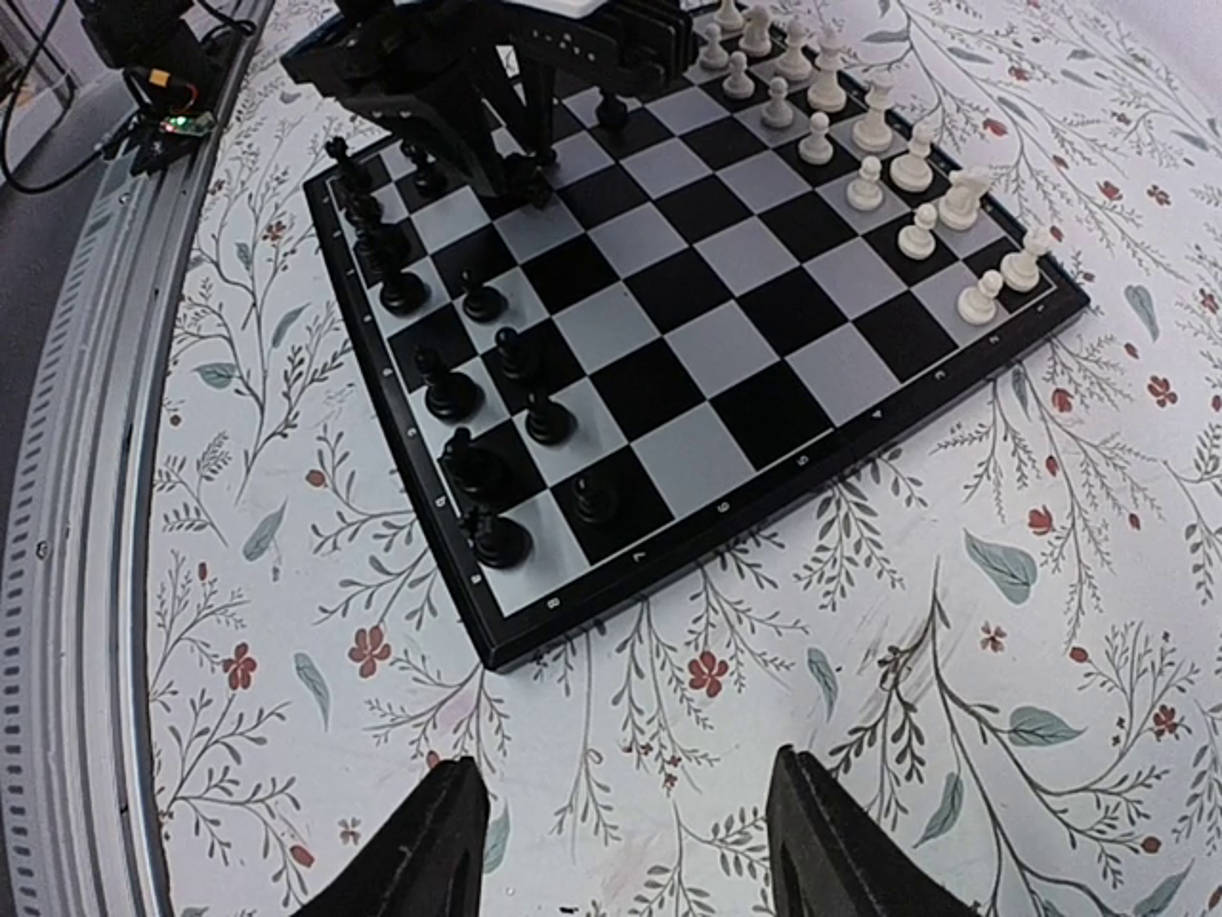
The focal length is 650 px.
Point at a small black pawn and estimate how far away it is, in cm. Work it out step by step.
Location: (596, 495)
Endpoints: (596, 476), (596, 526)
Size in the image = 526 − 476 = 50 px
Real size ≈ 1.6 cm
Distance from the camera = focal length × real size / size in the image = 650 × 1.6 / 50 = 20.8 cm
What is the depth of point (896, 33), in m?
0.330
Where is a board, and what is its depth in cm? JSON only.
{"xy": [736, 329], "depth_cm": 23.6}
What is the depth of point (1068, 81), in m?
0.303
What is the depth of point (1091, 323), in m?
0.236
